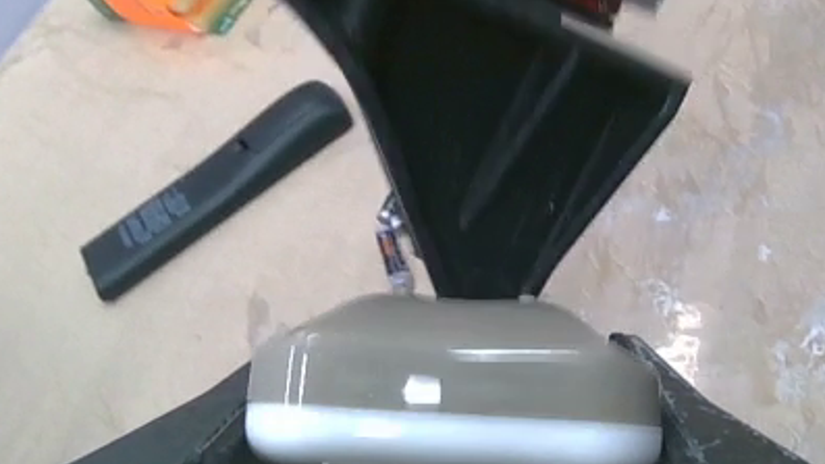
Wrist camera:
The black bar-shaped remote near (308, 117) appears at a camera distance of 491 mm.
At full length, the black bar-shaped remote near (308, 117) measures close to 178 mm.
